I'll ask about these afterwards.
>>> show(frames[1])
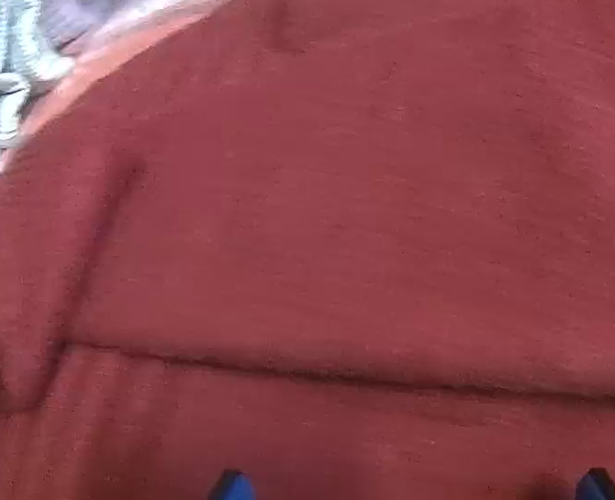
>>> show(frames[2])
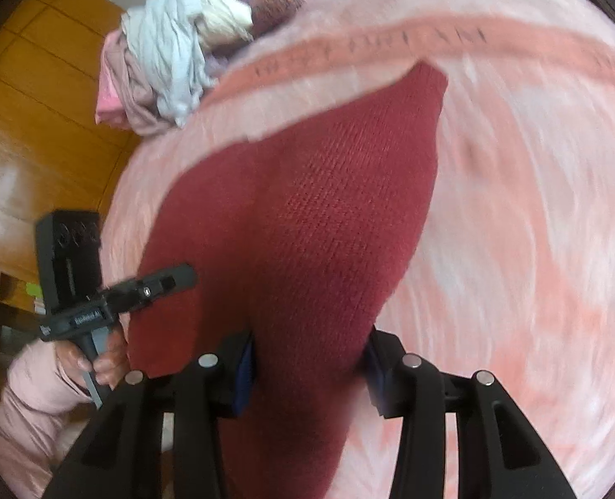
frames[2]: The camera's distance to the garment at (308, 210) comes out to 0.100 m.
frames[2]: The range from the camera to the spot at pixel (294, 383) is 0.083 m.
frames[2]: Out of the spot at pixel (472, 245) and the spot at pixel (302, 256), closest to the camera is the spot at pixel (302, 256).
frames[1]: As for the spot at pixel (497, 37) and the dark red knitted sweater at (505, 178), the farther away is the spot at pixel (497, 37).
